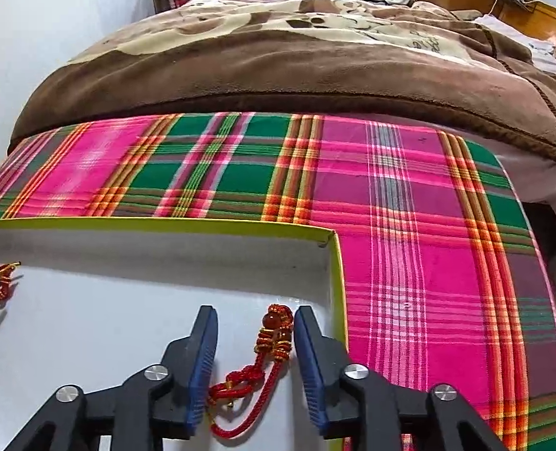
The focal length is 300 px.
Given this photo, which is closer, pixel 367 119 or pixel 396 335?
pixel 396 335

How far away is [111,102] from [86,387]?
2.032ft

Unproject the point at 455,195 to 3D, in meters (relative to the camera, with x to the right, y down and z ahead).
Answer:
(0.136, -0.024, 0.201)

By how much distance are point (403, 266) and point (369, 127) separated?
15.1 cm

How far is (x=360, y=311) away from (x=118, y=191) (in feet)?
0.65

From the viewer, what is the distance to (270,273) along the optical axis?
15.6 cm

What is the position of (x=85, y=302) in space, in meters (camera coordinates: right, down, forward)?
(-0.115, 0.045, 0.150)

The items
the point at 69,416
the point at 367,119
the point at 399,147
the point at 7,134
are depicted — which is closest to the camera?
the point at 69,416

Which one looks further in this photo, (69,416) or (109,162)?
(109,162)

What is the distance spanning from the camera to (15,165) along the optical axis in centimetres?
26.7

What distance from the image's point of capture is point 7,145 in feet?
3.26

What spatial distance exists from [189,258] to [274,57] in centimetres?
55.0

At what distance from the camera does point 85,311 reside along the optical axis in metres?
0.14

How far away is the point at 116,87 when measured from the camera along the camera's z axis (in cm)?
54.7

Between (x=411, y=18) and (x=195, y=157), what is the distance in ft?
3.76

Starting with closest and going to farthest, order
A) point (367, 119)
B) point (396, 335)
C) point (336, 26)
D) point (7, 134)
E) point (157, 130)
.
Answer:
point (396, 335), point (157, 130), point (367, 119), point (336, 26), point (7, 134)

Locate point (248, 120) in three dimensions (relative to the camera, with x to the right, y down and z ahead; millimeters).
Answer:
(-27, -100, 272)

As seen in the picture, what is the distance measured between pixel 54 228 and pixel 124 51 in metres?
0.71

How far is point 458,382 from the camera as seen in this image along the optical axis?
0.12 m

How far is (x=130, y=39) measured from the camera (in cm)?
70.2

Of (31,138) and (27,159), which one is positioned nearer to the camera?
(27,159)

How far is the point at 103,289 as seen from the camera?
0.16m

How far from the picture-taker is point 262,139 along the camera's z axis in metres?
0.25
